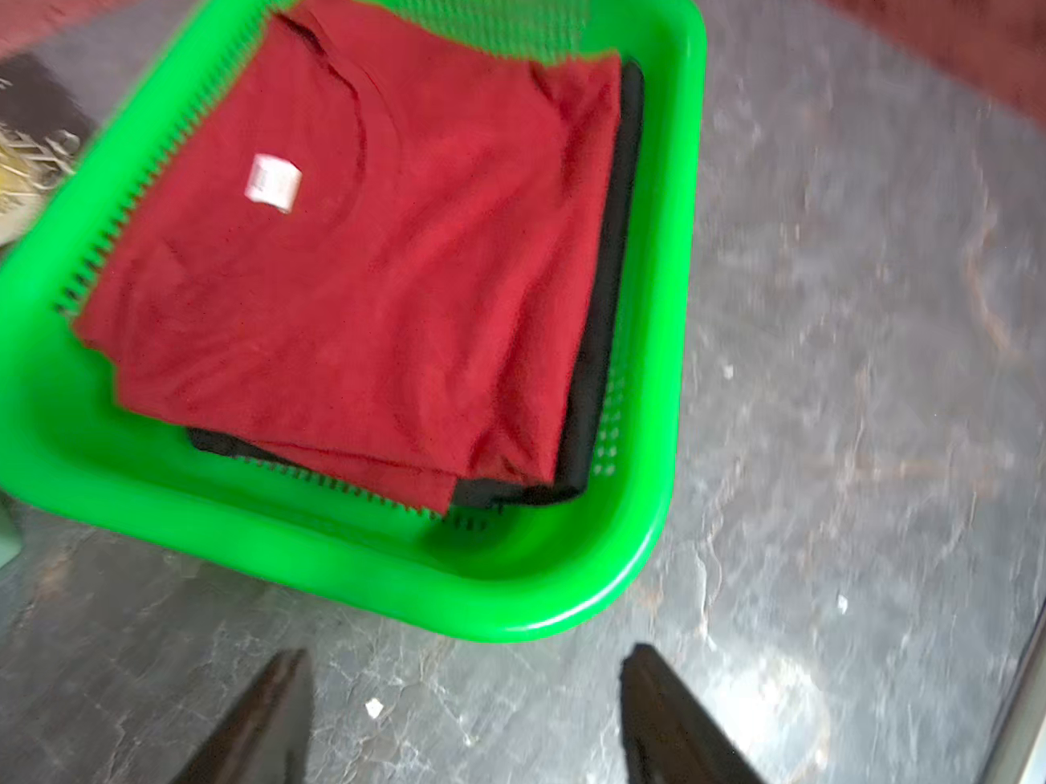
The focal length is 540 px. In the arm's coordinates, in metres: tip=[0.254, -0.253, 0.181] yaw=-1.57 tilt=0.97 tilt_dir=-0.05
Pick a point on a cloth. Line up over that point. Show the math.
Cloth: at (360, 327)
Spot straight below the gripper: (435, 677)
Error right in the image ≈ -0.043 m
Error up in the image ≈ 0.141 m
Image right, in the arm's axes = (cos(yaw), sin(yaw)) = (cos(-1.57), sin(-1.57)) = (0.001, -1.000)
Image up, in the arm's axes = (-sin(yaw), cos(yaw)) = (1.000, 0.001)
Move = error right × image right + error up × image up = -0.043 × (0.001, -1.000) + 0.141 × (1.000, 0.001) = (0.141, 0.043) m
Goal = tip + move = (0.254, -0.253) + (0.141, 0.043) = (0.395, -0.210) m
Length of the move = √(0.141² + 0.043²) = 0.147 m
Lined up before moving (within 0.02 m)? 0.147 ≥ 0.02, so no
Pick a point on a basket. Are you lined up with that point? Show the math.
Basket: at (221, 508)
Spot straight below the gripper: (435, 677)
Error right in the image ≈ -0.077 m
Error up in the image ≈ 0.046 m
Image right, in the arm's axes = (cos(yaw), sin(yaw)) = (cos(-1.57), sin(-1.57)) = (0.001, -1.000)
Image up, in the arm's axes = (-sin(yaw), cos(yaw)) = (1.000, 0.001)
Move = error right × image right + error up × image up = -0.077 × (0.001, -1.000) + 0.046 × (1.000, 0.001) = (0.046, 0.077) m
Goal = tip + move = (0.254, -0.253) + (0.046, 0.077) = (0.300, -0.176) m
Length of the move = √(0.046² + 0.077²) = 0.090 m
Lined up (within 0.02 m)? 0.090 ≥ 0.02, so no
